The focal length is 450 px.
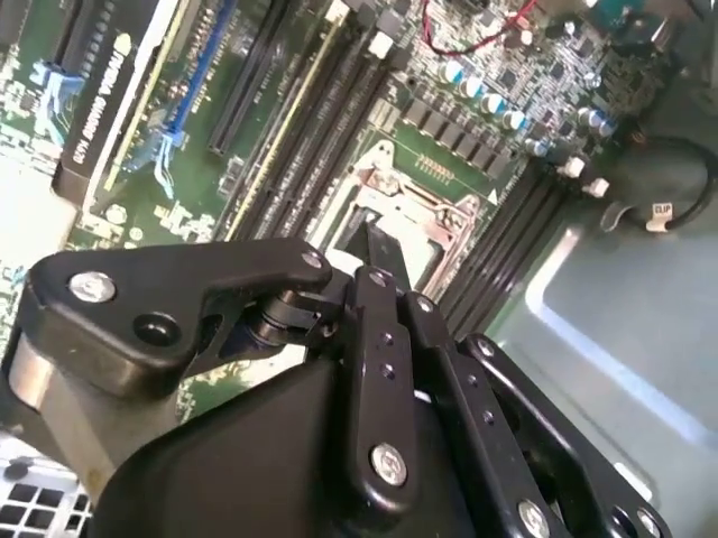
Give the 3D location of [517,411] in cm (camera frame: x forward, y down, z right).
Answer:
(10.5, 3.4, 3.8)

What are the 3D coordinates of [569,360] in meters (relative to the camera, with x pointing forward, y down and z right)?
(0.221, 0.046, 0.106)

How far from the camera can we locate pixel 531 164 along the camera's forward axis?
0.755 feet

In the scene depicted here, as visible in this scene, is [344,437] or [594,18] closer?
[344,437]

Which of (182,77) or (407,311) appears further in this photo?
(182,77)

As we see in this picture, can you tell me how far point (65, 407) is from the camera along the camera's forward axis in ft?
0.213

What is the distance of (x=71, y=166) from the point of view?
0.121 metres

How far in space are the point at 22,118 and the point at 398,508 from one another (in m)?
0.200

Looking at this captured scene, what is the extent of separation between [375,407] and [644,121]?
9.46 inches

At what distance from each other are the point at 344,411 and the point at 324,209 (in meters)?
0.150

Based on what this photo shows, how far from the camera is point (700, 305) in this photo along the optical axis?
0.183 metres

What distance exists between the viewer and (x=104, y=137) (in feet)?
0.392

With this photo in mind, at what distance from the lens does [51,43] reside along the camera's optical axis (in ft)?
0.540

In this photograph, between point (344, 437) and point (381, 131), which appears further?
point (381, 131)

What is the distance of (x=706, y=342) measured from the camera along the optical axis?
0.175 m

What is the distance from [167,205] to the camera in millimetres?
197

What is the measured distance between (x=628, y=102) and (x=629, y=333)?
121 millimetres
